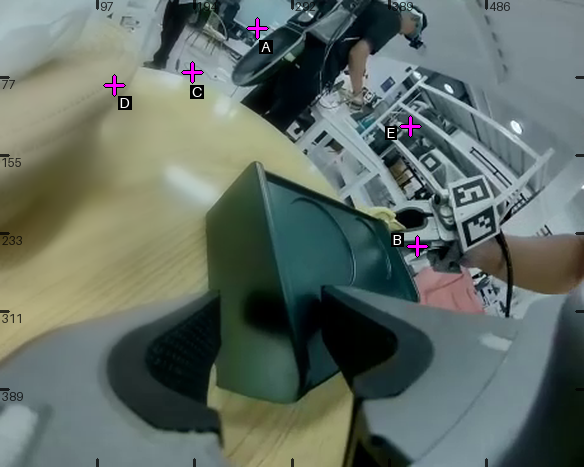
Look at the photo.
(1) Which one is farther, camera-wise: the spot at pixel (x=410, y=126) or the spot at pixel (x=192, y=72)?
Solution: the spot at pixel (x=410, y=126)
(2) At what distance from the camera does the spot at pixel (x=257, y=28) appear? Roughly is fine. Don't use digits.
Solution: ten feet
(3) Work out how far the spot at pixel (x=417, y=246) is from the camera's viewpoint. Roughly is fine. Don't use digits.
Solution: one foot
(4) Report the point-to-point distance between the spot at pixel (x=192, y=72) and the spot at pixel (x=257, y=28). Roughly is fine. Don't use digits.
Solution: twelve feet
